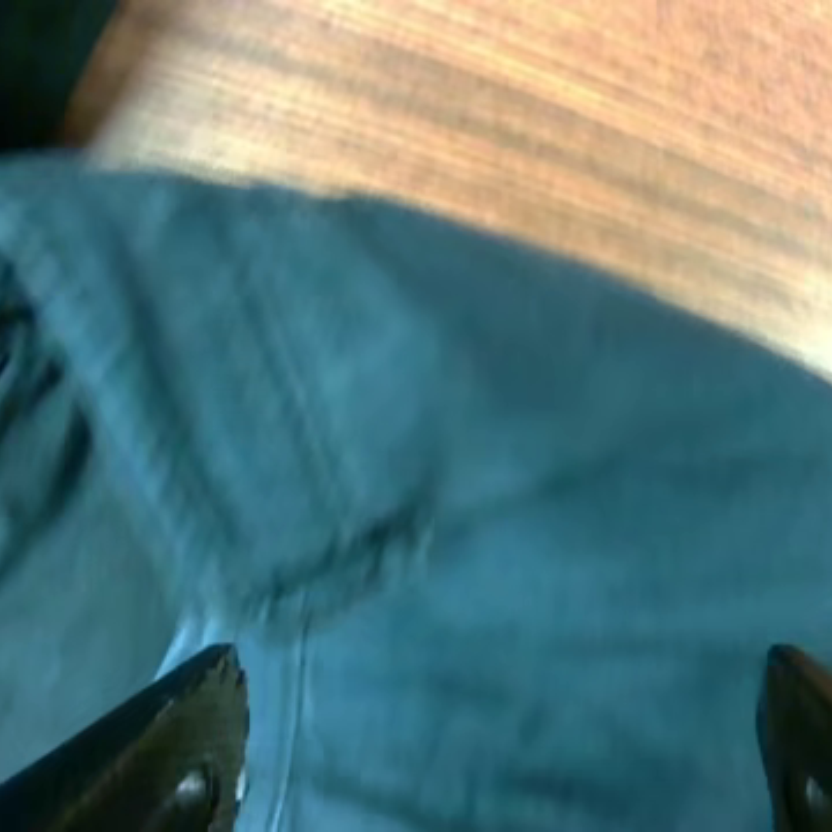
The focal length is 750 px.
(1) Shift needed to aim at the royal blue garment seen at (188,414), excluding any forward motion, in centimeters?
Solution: Left: 6.8 cm and up: 0.2 cm.
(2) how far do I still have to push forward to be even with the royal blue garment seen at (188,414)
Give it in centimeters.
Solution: Approximately 7.4 cm.
